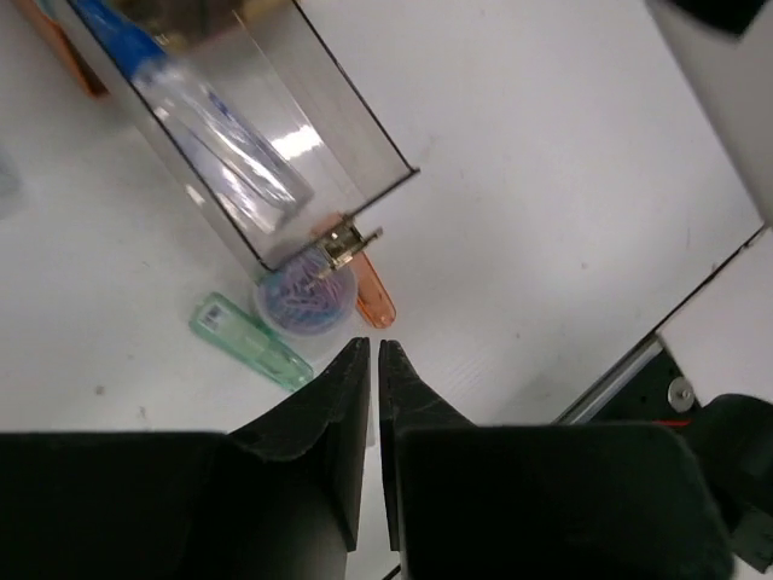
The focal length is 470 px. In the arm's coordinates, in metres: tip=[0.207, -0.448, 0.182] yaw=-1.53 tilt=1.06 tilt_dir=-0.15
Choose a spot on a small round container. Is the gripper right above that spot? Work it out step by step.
Small round container: at (298, 305)
Where the gripper would land: (297, 357)
Offset right in the picture ≈ -0.005 m
Offset up in the picture ≈ 0.029 m
Picture right, in the arm's axes = (cos(yaw), sin(yaw)) = (cos(-1.53), sin(-1.53)) = (0.041, -0.999)
Picture up, in the arm's axes = (-sin(yaw), cos(yaw)) = (0.999, 0.041)
Move = offset right · picture right + offset up · picture up = -0.005 · (0.041, -0.999) + 0.029 · (0.999, 0.041) = (0.029, 0.006) m
Goal = tip + move = (0.207, -0.448) + (0.029, 0.006) = (0.236, -0.442) m
Length of the move = √(0.029² + 0.006²) = 0.030 m
Lined up (within 0.02 m)? 0.030 ≥ 0.02, so no
